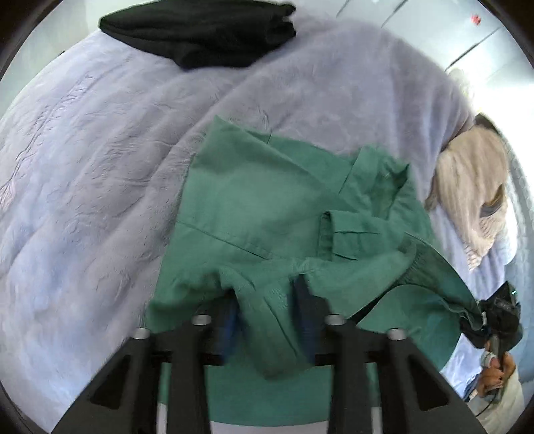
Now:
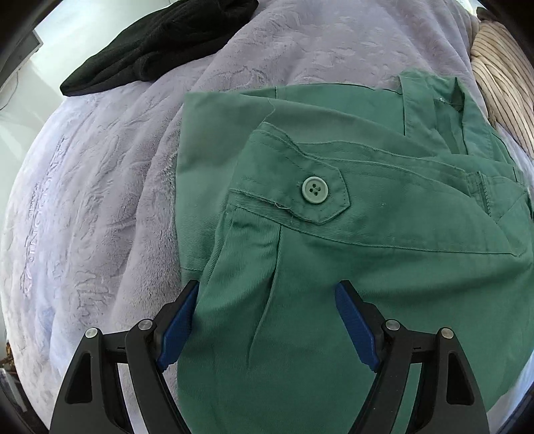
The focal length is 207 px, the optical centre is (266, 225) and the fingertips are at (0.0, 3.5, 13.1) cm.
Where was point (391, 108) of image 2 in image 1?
[340, 172]
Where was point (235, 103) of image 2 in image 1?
[243, 138]
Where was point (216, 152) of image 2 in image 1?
[220, 164]
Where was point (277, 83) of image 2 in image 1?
[273, 126]
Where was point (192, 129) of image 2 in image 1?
[211, 143]
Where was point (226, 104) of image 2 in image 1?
[237, 137]
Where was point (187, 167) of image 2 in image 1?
[199, 166]
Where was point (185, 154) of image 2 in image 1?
[200, 157]
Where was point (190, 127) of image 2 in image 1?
[211, 142]
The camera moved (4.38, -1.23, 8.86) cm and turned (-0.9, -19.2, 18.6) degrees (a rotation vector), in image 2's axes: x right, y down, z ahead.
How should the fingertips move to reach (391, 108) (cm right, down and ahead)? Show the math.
Same point in image 1: (340, 172)
Lens distortion: too large to triangulate
Estimated depth ≈ 16.0 cm
Right of the camera ≈ 13.0 cm
Down from the camera ≈ -12.1 cm
From the fingertips = (right, down, depth) - fingertips = (13.0, -12.1, 16.0) - (0.0, 3.5, 13.1) = (13.0, -15.6, 2.9) cm
Would closing now pinch that exact spot? no
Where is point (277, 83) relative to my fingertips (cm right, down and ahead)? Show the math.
Same point in image 1: (273, 126)
Lens distortion: too large to triangulate
Estimated depth ≈ 18.2 cm
Right of the camera ≈ 1.1 cm
Down from the camera ≈ -15.1 cm
From the fingertips = (right, down, depth) - fingertips = (1.1, -15.1, 18.2) - (0.0, 3.5, 13.1) = (1.1, -18.6, 5.1) cm
Would closing now pinch that exact spot? no
